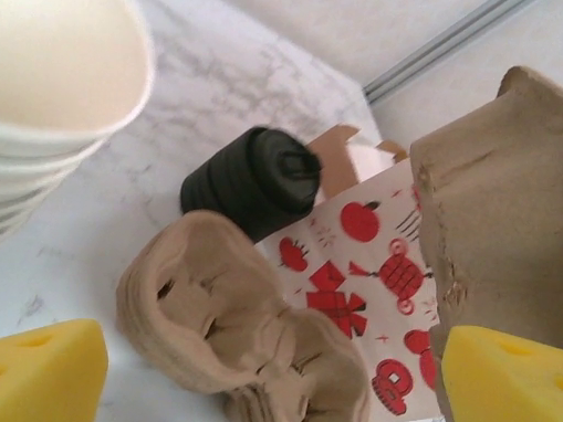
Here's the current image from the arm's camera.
Between the brown pulp cup carrier at [528, 191] and the point at [186, 264], what's closest to the camera?
1. the point at [186, 264] 2. the brown pulp cup carrier at [528, 191]
2
What is the distance between the camera and the point at [560, 227]?
1. 277 millimeters 2. 63 millimeters 3. 133 millimeters
3
Can you tell how far the point at [537, 166] is from the camera?
1. 90 millimeters 2. 140 millimeters
2
Is the point at [360, 109] farther from the camera than the point at [529, 245], or is it the other way around?
1. the point at [529, 245] 2. the point at [360, 109]
2
At what distance from the camera does the point at [259, 91] appear?
1. 577 millimeters 2. 276 millimeters
1
depth of the point at [442, 225]
1. 29 millimeters 2. 51 millimeters 3. 155 millimeters 4. 89 millimeters
3
